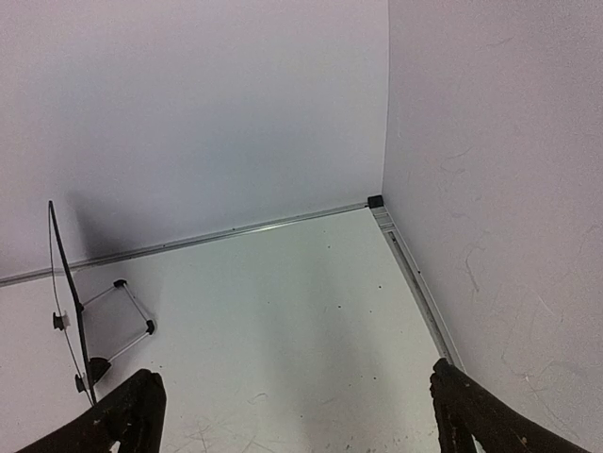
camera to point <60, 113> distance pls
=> Point <60, 113> sits about 407 millimeters away.
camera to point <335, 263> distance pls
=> Point <335, 263> sits about 542 millimeters away.
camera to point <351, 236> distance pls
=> Point <351, 236> sits about 582 millimeters away.
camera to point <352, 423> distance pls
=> Point <352, 423> sits about 355 millimeters away.
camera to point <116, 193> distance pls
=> Point <116, 193> sits about 541 millimeters away.
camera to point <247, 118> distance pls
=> Point <247, 118> sits about 492 millimeters away.
